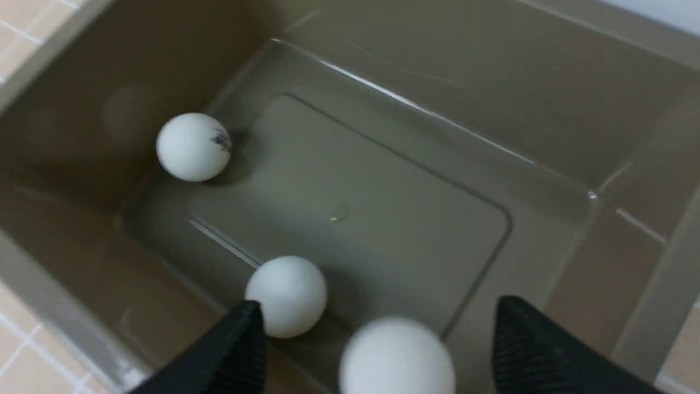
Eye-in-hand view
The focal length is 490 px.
Prompt: I'd like the distance from the camera to point (255, 241). Answer in millimetres.
Response: 287

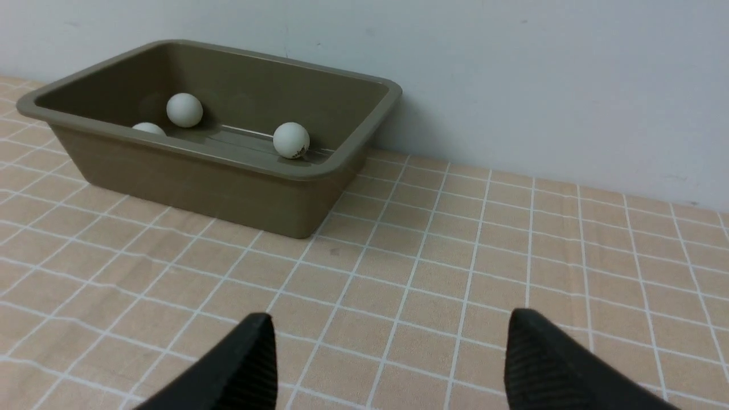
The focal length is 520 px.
Prompt: I'd like the distance from the camera to point (352, 99). Answer in millimetres.
Response: 568

